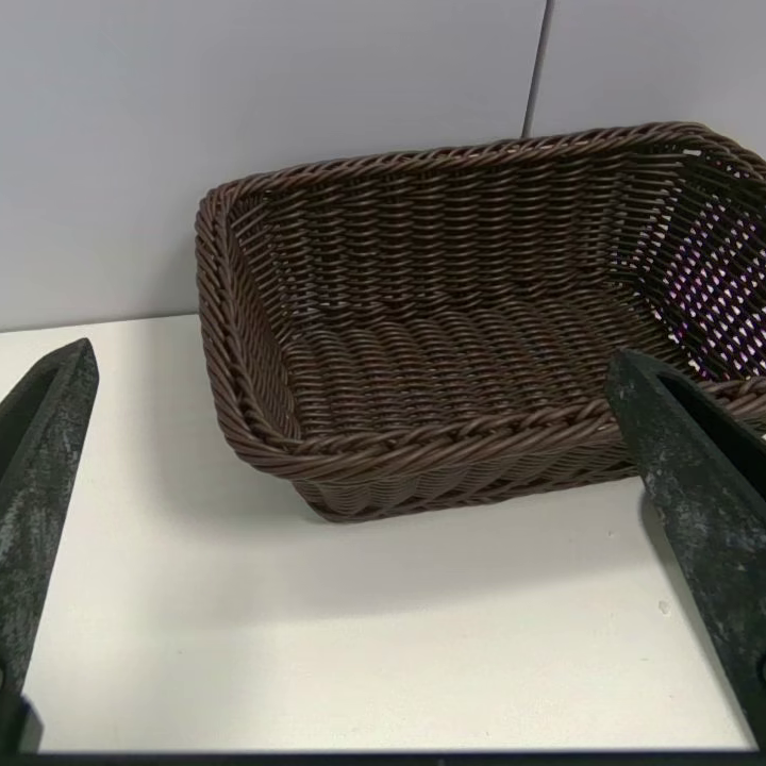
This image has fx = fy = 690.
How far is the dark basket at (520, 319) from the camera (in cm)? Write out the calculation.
True span ≈ 19.1 cm
Edges: (544, 137), (593, 483)
Span in pixels = √((593 - 544)² + (483 - 137)²) = 349 px
Distance from the camera = focal length × true span / span in pixels = 690 × 19.1 / 349 = 37.8 cm
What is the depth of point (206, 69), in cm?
34.6
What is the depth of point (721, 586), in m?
0.089
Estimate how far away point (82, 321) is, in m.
0.462
